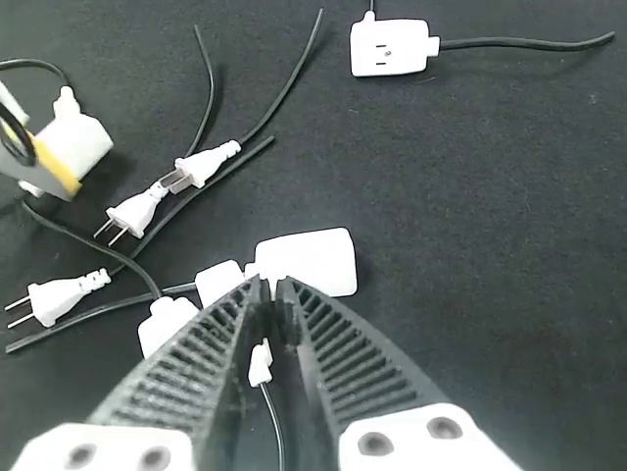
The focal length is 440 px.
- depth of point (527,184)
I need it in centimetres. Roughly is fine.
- 25 centimetres from the camera.
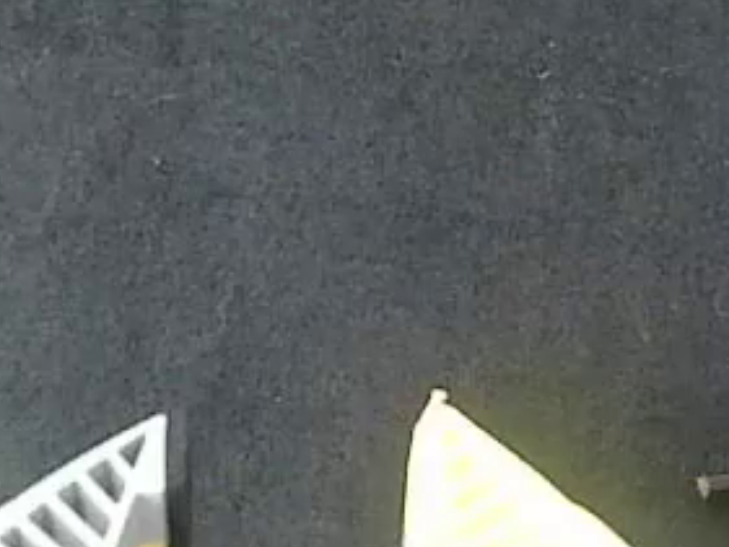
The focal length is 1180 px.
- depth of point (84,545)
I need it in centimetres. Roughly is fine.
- 11 centimetres from the camera.
